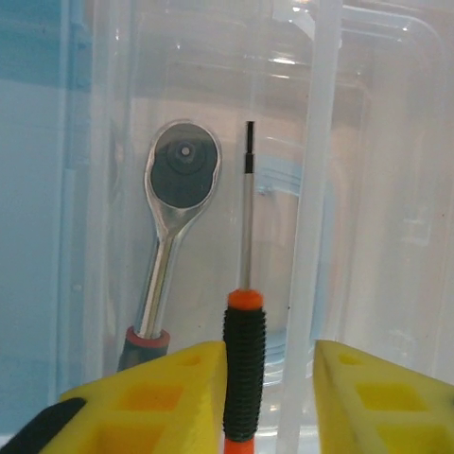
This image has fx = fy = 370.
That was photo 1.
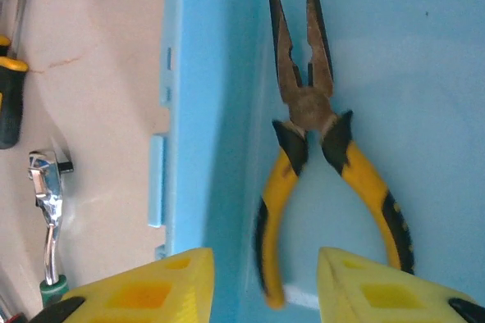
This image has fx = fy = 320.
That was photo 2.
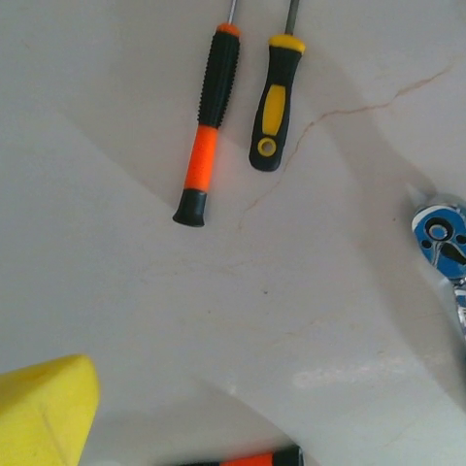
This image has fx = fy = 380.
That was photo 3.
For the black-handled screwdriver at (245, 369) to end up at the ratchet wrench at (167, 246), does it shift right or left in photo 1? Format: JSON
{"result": "left"}
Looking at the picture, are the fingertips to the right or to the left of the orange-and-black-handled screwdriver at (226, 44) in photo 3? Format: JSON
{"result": "right"}
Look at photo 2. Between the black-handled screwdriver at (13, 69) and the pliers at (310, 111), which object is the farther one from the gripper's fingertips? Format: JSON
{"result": "black-handled screwdriver"}
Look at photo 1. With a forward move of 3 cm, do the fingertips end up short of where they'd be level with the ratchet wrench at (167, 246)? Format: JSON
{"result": true}
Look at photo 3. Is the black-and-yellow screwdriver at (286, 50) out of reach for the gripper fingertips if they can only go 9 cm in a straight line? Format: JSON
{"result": true}
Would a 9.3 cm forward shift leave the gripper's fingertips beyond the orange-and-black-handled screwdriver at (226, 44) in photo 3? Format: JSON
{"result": false}
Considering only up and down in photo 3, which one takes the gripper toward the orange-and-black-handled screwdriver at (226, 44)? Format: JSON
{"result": "up"}
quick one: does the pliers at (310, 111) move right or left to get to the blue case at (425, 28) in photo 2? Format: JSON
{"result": "right"}
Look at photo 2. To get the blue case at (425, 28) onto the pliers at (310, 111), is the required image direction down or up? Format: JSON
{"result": "down"}
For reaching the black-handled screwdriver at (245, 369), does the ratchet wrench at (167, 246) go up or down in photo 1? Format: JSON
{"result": "down"}
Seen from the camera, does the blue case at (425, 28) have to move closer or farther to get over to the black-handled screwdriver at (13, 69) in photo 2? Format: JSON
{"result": "farther"}
